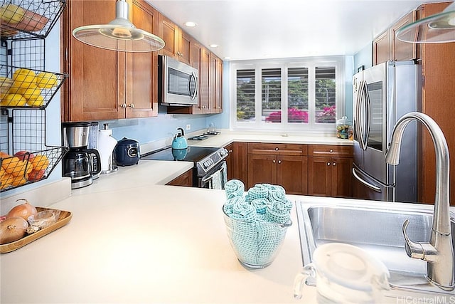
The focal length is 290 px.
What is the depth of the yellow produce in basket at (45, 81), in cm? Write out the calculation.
Edge pixels: (36, 80), (57, 80)
Real size ≈ 8.3 cm
Size in the image = 57 - 36 = 21 px
Distance from the camera = focal length * real size / size in the image = 290 * 8.3 / 21 = 114.6 cm
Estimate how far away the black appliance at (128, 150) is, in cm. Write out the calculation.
Edge pixels: (125, 137), (125, 166)
Real size ≈ 21.8 cm
Size in the image = 166 - 137 = 29 px
Distance from the camera = focal length * real size / size in the image = 290 * 21.8 / 29 = 218.0 cm
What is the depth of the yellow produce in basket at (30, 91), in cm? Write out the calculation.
Edge pixels: (19, 93), (41, 89)
Real size ≈ 8.2 cm
Size in the image = sqrt((41 - 19)^2 + (93 - 89)^2) = 22 px
Distance from the camera = focal length * real size / size in the image = 290 * 8.2 / 22 = 108.1 cm
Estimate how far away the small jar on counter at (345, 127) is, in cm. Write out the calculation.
Edge pixels: (344, 116), (344, 139)
Real size ≈ 33.6 cm
Size in the image = 139 - 116 = 23 px
Distance from the camera = focal length * real size / size in the image = 290 * 33.6 / 23 = 423.7 cm
